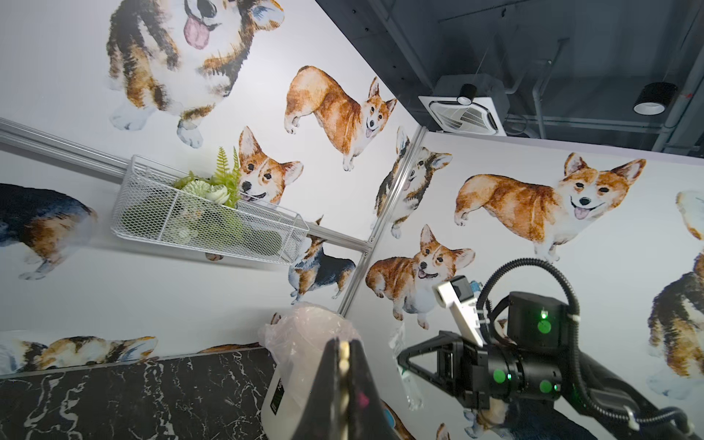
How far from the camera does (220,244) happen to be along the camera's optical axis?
0.535m

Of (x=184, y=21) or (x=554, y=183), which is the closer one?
(x=184, y=21)

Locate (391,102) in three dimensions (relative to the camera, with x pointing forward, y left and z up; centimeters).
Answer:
(88.7, -16.8, 38.1)

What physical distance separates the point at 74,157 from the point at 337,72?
620mm

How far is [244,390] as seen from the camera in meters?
0.647

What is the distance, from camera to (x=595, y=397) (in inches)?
11.08

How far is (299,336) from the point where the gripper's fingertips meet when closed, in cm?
49.4

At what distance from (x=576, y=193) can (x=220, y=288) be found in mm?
1013

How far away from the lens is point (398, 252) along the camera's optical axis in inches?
38.48

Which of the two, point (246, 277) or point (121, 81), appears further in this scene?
point (246, 277)

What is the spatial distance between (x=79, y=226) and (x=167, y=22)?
0.417 metres

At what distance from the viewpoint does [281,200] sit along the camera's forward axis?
2.444ft

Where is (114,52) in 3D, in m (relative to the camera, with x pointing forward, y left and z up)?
(0.448, 0.419, 0.278)

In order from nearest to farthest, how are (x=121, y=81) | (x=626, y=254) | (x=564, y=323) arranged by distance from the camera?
(x=564, y=323) < (x=121, y=81) < (x=626, y=254)

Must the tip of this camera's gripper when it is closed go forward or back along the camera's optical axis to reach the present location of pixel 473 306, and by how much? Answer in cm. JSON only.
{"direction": "forward", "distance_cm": 24.6}

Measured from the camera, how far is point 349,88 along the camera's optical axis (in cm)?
76.8

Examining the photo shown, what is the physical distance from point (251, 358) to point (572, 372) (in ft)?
2.516

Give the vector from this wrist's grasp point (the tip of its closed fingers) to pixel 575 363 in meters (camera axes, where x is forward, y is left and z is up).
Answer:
(0.206, -0.283, -0.120)

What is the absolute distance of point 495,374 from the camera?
0.310m

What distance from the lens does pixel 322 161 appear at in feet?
2.594

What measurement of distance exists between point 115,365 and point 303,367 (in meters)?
0.440

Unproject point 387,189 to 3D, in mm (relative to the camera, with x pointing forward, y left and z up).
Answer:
(1018, -175, 100)

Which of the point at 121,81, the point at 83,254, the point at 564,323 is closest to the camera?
the point at 564,323

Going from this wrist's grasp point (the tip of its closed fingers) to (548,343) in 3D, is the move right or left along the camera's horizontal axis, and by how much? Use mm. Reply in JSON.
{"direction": "right", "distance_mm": 254}

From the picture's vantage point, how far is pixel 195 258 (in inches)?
25.52

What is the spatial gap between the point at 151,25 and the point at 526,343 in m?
0.791

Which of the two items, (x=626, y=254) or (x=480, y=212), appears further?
(x=480, y=212)
